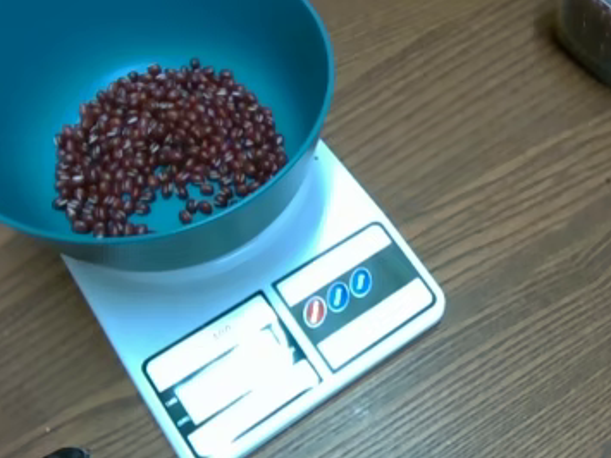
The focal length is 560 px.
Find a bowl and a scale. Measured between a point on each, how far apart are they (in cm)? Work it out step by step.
Bowl: at (61, 30), depth ≈ 27.7 cm
Scale: at (248, 333), depth ≈ 27.4 cm
Difference in the image plane ≈ 17.9 cm
Depth difference = 27.7 - 27.4 = 0.3 cm
Total distance = √(difference in the image plane² + depth difference²) = √(17.9² + 0.3²) = 17.9 cm
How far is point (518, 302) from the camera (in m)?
0.312
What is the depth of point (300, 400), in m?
0.267
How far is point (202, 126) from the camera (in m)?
0.294
